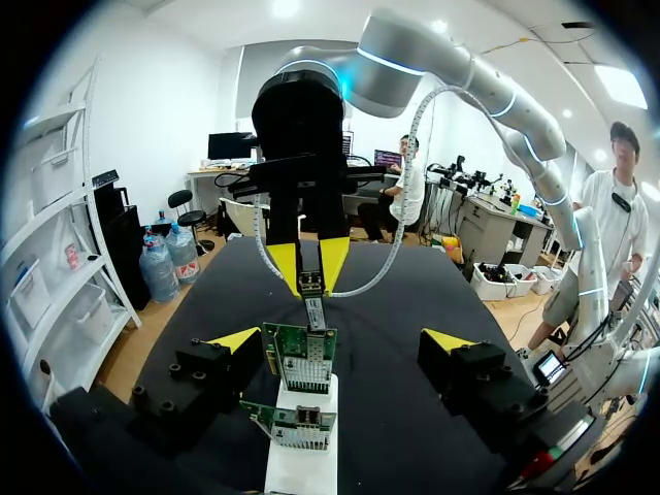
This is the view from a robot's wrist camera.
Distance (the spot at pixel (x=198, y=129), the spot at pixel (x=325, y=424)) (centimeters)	313.3
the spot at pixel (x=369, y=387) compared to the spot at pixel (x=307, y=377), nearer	spot at pixel (x=307, y=377)
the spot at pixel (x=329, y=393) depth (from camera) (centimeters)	23.7
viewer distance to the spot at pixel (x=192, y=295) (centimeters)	37.8
